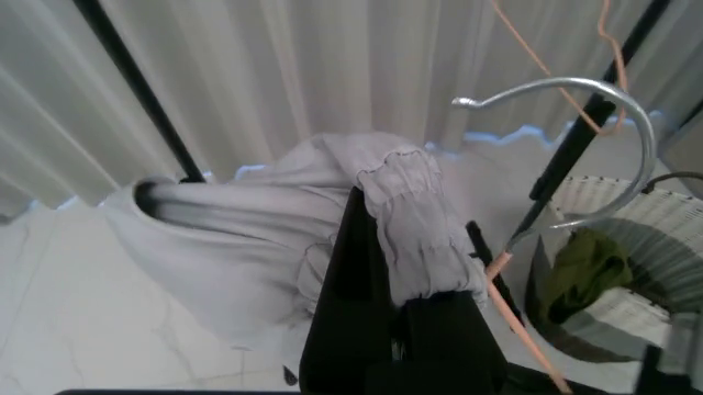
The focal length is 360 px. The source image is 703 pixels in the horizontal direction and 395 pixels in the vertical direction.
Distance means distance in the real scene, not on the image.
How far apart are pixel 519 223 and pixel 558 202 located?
1.273 feet

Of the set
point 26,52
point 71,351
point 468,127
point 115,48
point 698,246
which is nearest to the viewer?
point 115,48

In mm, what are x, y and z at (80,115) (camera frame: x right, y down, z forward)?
(-918, -286, 1190)

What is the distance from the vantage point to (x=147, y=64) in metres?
1.03

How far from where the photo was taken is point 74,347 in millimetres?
1159

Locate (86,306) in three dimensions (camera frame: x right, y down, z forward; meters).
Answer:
(-0.932, 0.379, 1.234)

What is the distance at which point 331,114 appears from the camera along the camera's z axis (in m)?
1.33

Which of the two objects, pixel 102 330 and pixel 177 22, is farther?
pixel 102 330

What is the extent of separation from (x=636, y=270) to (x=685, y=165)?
68.1 centimetres

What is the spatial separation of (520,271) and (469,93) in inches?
25.70

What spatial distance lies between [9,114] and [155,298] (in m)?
0.75

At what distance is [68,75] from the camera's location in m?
1.08

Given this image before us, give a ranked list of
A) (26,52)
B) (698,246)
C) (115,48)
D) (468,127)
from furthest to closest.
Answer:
(468,127)
(26,52)
(698,246)
(115,48)

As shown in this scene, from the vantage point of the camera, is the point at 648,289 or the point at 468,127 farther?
the point at 468,127

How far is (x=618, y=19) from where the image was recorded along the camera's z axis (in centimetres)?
113.1

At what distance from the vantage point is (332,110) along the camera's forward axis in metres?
1.32

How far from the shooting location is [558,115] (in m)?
1.44

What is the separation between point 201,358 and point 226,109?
0.85 meters

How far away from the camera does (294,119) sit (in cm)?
133.0

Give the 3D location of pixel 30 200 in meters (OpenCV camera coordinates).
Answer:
(-1.332, 0.003, 1.453)

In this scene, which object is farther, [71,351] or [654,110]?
[654,110]

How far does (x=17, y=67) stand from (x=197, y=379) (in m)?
1.06

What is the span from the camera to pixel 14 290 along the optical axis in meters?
1.28
